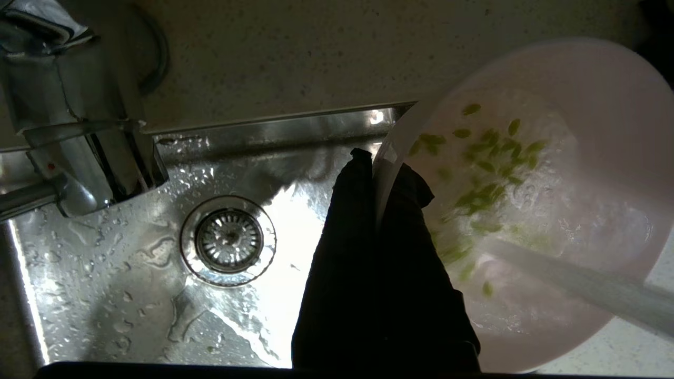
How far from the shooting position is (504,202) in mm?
161

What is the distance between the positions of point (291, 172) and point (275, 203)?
1.69 inches

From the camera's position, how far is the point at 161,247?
0.41m

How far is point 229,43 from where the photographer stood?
200mm

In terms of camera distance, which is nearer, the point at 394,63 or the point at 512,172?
the point at 512,172

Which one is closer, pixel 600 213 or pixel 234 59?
pixel 600 213

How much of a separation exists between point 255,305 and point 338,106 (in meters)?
0.31

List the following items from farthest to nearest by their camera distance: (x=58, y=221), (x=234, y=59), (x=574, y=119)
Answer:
(x=58, y=221), (x=234, y=59), (x=574, y=119)

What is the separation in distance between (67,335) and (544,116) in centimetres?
52.1

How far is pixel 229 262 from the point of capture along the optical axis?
0.42 m

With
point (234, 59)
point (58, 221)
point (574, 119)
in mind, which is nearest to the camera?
point (574, 119)

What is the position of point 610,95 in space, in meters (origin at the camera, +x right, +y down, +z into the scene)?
(0.105, -0.038, 0.132)

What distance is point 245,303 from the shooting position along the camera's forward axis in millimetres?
434

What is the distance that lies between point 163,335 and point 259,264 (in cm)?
14.7

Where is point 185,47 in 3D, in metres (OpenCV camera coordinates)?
(-0.088, -0.085, 0.197)

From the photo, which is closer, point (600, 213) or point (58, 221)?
point (600, 213)

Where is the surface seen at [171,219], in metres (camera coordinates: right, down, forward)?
(-0.195, 0.029, 0.404)

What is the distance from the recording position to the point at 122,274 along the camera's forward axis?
404mm

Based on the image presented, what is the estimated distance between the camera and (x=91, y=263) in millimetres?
397

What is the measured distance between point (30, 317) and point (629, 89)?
0.56 metres

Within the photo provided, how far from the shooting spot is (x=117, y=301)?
0.41 meters

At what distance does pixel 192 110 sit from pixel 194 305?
0.988 ft

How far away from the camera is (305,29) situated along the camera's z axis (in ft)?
0.67
